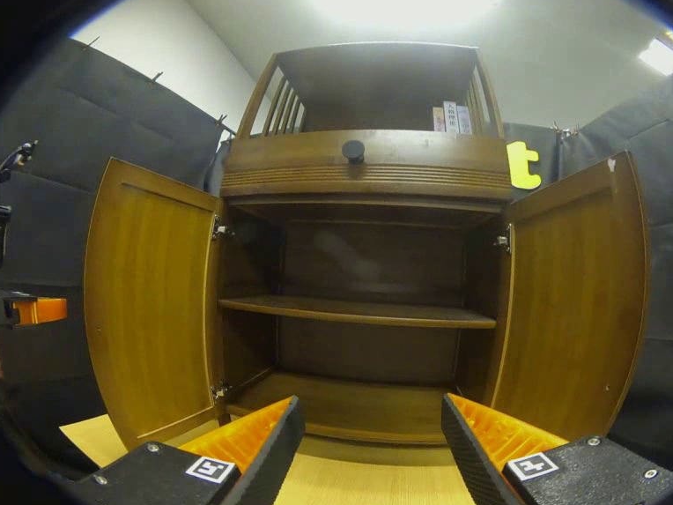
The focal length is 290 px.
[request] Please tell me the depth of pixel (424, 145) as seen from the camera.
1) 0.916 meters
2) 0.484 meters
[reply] 2) 0.484 meters
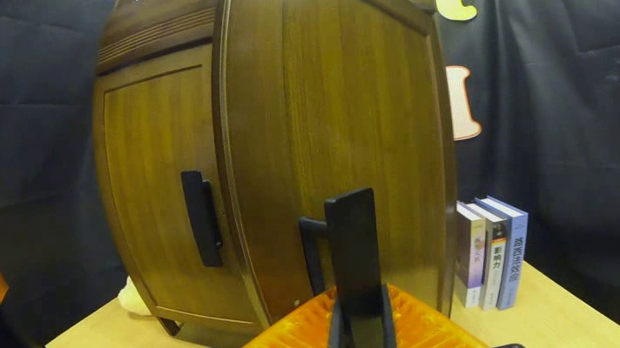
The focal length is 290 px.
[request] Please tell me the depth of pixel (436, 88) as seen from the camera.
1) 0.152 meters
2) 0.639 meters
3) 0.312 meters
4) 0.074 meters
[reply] 3) 0.312 meters
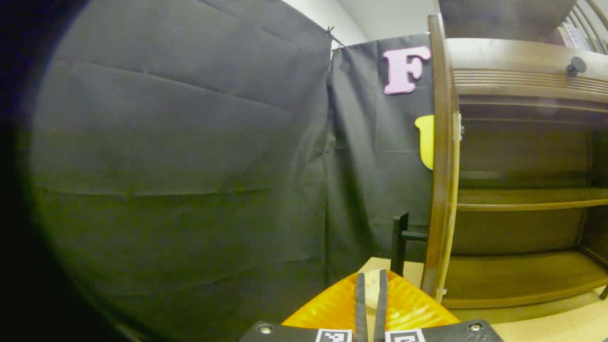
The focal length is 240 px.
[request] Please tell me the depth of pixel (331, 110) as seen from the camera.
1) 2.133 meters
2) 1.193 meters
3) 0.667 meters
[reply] 2) 1.193 meters
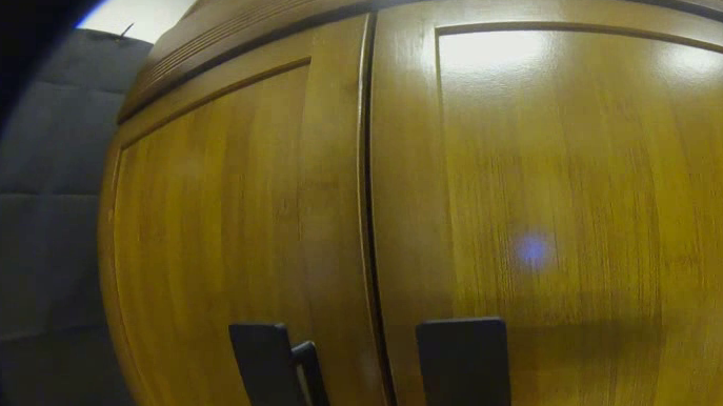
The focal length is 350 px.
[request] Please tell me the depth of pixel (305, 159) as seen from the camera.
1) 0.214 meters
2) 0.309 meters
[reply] 1) 0.214 meters
